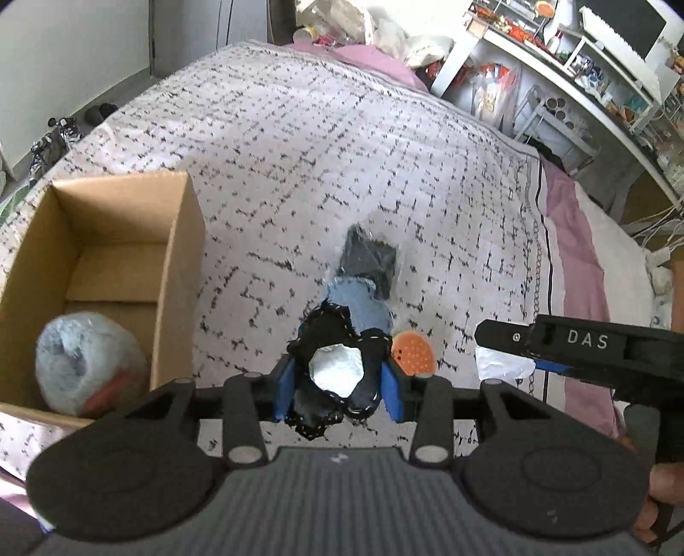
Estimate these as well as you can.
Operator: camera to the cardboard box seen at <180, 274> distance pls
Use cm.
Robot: Roughly 21.2 centimetres.
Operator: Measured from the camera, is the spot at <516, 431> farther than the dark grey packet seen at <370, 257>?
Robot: no
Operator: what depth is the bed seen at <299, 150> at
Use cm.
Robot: About 40.2 centimetres from the camera.
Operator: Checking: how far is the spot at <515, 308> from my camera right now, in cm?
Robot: 35.3 centimetres, roughly.
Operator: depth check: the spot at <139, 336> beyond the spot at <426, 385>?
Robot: yes
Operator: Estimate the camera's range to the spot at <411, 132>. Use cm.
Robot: I'd estimate 49.1 centimetres.
